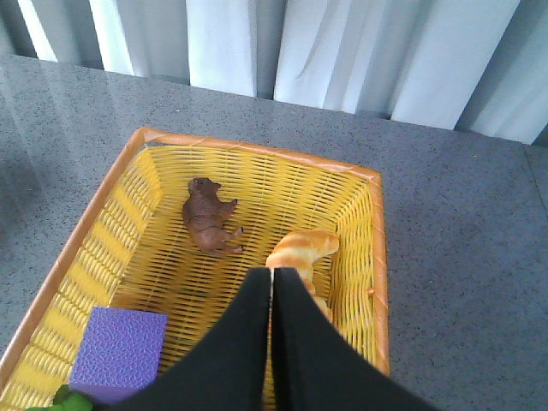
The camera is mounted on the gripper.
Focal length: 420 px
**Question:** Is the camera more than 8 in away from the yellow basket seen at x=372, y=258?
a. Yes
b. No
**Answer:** a

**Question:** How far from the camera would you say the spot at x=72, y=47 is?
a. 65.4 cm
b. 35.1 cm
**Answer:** a

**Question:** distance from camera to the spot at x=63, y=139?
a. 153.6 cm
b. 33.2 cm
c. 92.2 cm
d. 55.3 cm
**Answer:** d

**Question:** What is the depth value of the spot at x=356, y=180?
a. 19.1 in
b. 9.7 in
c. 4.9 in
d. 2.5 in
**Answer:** a

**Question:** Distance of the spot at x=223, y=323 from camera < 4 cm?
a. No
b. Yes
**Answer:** a

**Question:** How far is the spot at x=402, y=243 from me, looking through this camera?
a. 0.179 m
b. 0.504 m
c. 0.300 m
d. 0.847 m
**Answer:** b

